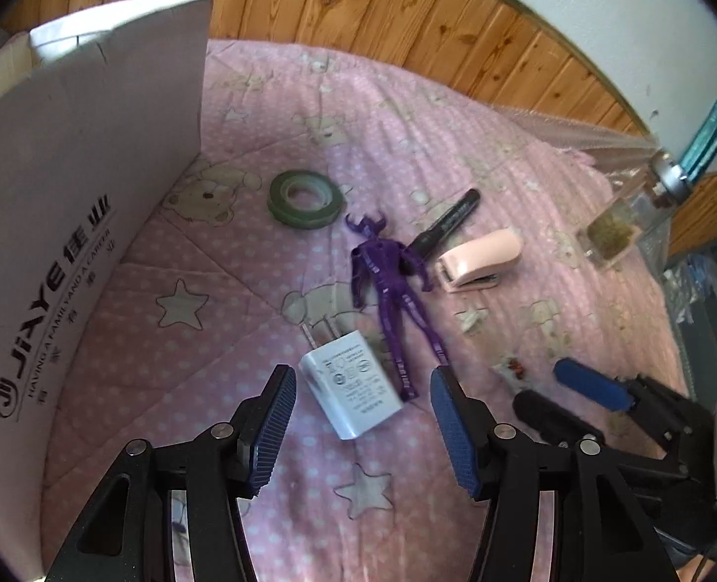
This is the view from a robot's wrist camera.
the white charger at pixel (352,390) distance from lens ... 0.12 m
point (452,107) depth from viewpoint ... 0.39 m
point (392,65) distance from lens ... 0.40 m
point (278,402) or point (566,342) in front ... Point (278,402)
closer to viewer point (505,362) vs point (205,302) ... Point (205,302)
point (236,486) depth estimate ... 0.06 m
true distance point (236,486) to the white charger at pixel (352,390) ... 0.07 m
